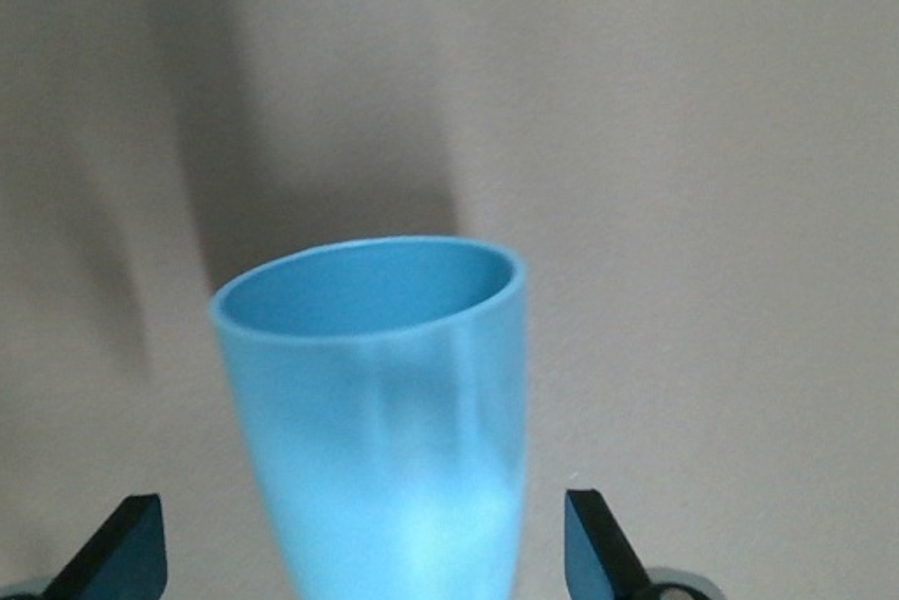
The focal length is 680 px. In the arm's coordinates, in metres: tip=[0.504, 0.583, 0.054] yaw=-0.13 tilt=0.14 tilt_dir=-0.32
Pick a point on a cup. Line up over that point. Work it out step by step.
Cup: at (382, 430)
Spot straight below the gripper: (365, 503)
Offset right in the image ≈ 0.002 m
Offset up in the image ≈ 0.026 m
Image right, in the arm's axes = (cos(yaw), sin(yaw)) = (cos(-0.13), sin(-0.13)) = (0.992, -0.130)
Image up, in the arm's axes = (-sin(yaw), cos(yaw)) = (0.130, 0.992)
Move = offset right × image right + offset up × image up = 0.002 × (0.992, -0.130) + 0.026 × (0.130, 0.992) = (0.005, 0.026) m
New position = tip + move = (0.504, 0.583) + (0.005, 0.026) = (0.509, 0.609) m
Distance to move = √(0.005² + 0.026²) = 0.026 m
Already lined up (within 0.02 m)? 0.026 ≥ 0.02, so no
